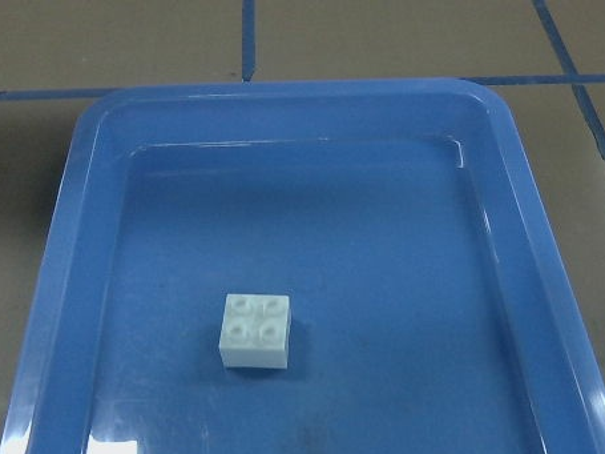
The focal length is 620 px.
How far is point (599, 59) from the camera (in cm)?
47.5
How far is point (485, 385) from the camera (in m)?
0.315
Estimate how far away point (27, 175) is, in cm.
39.2
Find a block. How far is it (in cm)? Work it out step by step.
Pixel: (255, 326)
Edges: (253, 366), (256, 294)
Apparent span = sqrt((256 - 253)**2 + (366 - 294)**2) = 72 px
True span ~ 3.7 cm
Distance = focal length * true span / apparent span = 620 * 3.7 / 72 = 31.9 cm
